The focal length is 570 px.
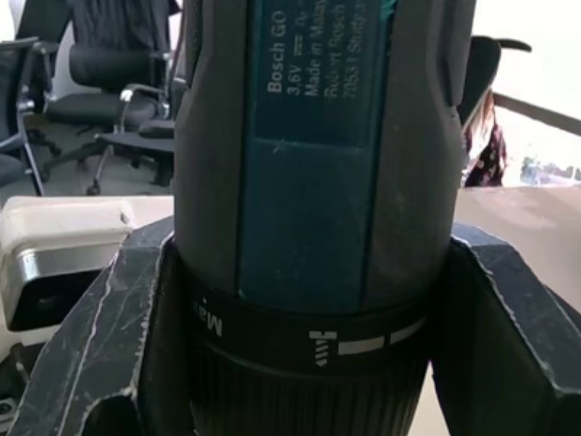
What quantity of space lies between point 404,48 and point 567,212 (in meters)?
0.725

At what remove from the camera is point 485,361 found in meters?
0.070

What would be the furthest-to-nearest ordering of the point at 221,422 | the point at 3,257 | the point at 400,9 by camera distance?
the point at 3,257 → the point at 221,422 → the point at 400,9

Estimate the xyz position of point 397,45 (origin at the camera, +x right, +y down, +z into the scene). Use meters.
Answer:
(0.011, -0.018, 0.060)

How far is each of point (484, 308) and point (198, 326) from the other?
0.036m

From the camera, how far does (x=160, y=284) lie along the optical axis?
0.228 ft

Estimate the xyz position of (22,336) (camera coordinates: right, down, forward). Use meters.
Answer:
(-0.098, 0.043, 0.208)

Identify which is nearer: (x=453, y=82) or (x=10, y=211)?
(x=453, y=82)

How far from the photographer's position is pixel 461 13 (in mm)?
63

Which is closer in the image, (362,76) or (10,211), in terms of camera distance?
(362,76)

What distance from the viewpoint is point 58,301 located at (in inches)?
7.61

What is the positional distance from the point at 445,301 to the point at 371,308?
1.5 centimetres

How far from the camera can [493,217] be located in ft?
2.221

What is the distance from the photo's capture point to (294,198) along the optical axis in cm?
6.5

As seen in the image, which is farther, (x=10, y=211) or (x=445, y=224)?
(x=10, y=211)

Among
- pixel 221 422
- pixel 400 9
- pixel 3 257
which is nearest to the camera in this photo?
pixel 400 9

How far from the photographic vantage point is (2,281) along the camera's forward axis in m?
0.189

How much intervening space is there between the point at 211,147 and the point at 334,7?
0.069ft

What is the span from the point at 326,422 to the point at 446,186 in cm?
3.5

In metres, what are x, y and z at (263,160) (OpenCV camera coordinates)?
(-0.003, -0.007, 0.065)

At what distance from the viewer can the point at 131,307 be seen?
66 mm

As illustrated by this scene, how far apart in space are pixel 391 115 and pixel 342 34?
1.0 centimetres

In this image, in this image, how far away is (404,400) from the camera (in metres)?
0.083
